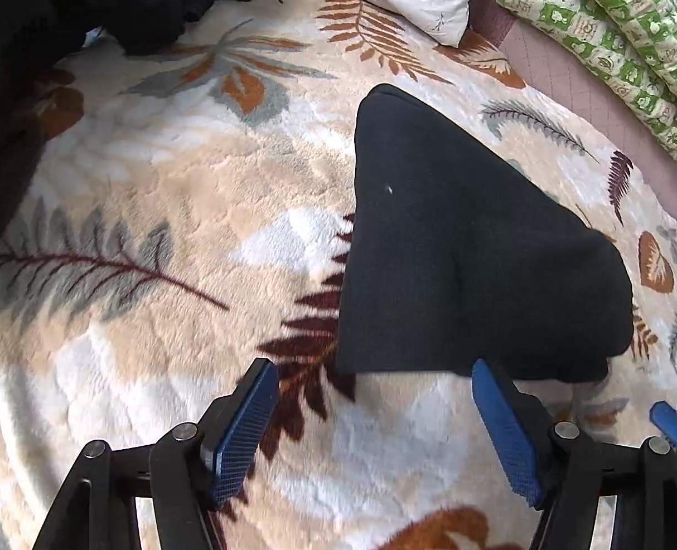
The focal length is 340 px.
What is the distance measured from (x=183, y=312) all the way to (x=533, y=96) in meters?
0.536

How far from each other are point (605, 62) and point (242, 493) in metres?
0.618

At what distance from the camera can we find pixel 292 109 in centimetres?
22.7

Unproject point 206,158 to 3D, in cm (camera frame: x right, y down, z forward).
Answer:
(-8.1, -7.0, 18.9)

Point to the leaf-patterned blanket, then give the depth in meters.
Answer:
(158, 181), 0.175 meters

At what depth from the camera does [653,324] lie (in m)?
0.317

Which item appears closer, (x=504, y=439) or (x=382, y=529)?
(x=504, y=439)

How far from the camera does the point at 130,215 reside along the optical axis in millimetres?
162

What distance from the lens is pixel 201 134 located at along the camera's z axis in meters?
0.194

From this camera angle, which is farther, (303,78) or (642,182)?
(642,182)

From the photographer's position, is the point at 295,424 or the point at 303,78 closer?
the point at 295,424

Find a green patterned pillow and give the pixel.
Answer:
[626, 24]

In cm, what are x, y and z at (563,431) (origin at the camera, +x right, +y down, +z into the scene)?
(5.5, 4.0, 6.6)

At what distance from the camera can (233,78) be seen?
0.220m

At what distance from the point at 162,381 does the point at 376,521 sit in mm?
127

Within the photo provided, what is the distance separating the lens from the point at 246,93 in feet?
0.713

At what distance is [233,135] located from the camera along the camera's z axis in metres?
0.201

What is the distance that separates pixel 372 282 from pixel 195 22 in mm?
289

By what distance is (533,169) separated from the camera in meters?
0.318
